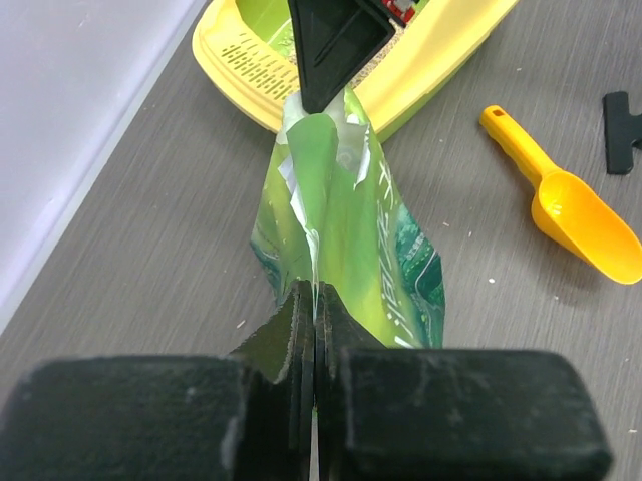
1. Measure how far the green pouch is from the gripper's fingertips.
[a] 8.2 cm
[b] 4.2 cm
b
2. from the fingertips, is the litter box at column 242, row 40 under 70 cm away
[a] No
[b] Yes
b
